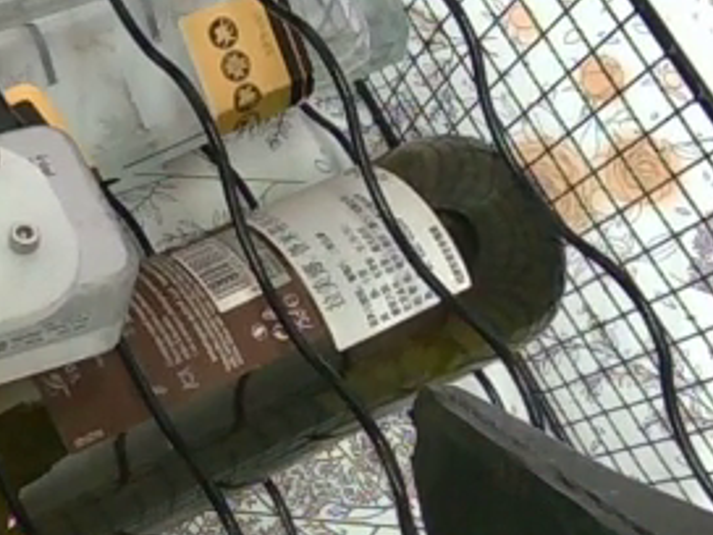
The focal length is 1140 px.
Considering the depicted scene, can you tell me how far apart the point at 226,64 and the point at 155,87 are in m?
0.024

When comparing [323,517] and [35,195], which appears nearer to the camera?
[35,195]

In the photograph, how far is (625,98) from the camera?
0.475m

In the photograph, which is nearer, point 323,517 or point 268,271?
point 268,271

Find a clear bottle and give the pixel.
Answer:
(211,24)

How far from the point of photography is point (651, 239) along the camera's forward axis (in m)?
0.460

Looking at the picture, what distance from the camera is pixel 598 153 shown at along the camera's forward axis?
18.25 inches

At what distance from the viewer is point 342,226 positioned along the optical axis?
33.1 centimetres

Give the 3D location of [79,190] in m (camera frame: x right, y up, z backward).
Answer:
(-0.050, 0.014, -0.201)

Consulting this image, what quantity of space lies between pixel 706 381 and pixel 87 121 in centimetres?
25.2

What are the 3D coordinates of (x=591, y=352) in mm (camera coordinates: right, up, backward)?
(81, -31, -437)

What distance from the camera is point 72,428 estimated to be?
286 mm

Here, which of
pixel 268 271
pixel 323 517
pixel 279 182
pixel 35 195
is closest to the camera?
pixel 35 195

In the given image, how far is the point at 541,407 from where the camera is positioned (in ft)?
1.372

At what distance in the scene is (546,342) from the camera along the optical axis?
17.01 inches

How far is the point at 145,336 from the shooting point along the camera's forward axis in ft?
0.986

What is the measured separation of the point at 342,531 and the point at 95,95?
0.167 meters

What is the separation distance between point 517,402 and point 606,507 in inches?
12.64
